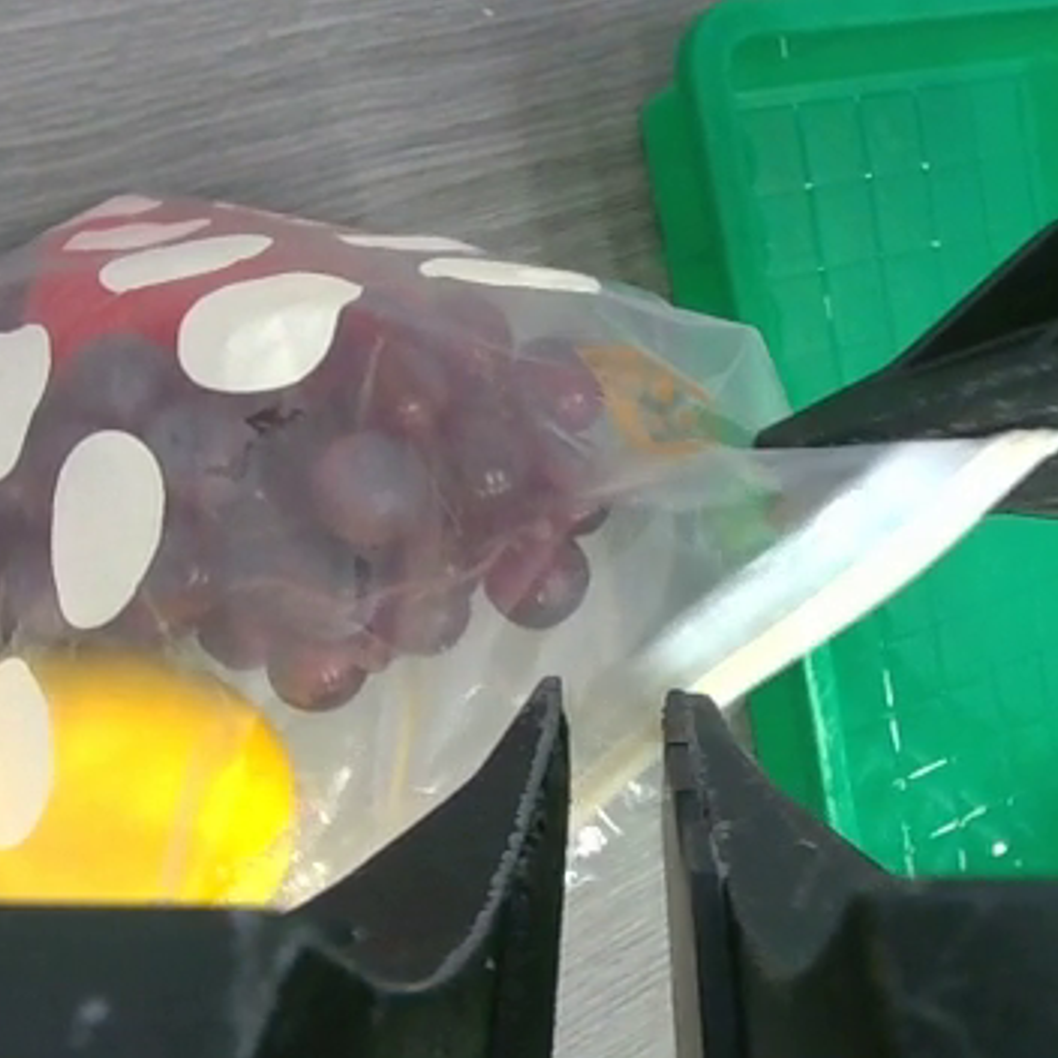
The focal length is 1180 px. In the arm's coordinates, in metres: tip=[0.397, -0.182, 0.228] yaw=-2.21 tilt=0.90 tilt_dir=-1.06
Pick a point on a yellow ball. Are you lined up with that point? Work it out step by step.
Yellow ball: at (70, 773)
Where the gripper would land if lowered vertically: (617, 697)
Offset right in the picture ≈ -0.062 m
Offset up in the picture ≈ -0.024 m
Picture right, in the arm's axes = (cos(yaw), sin(yaw)) = (cos(-2.21), sin(-2.21)) = (-0.597, -0.803)
Picture up, in the arm's axes = (-sin(yaw), cos(yaw)) = (0.803, -0.597)
Move = offset right × picture right + offset up × picture up = -0.062 × (-0.597, -0.803) + (-0.024) × (0.803, -0.597) = (0.018, 0.064) m
Target = tip + move = (0.397, -0.182) + (0.018, 0.064) = (0.415, -0.118) m
Length of the move = √(0.018² + 0.064²) = 0.066 m
Lined up (within 0.02 m)? 0.066 ≥ 0.02, so no
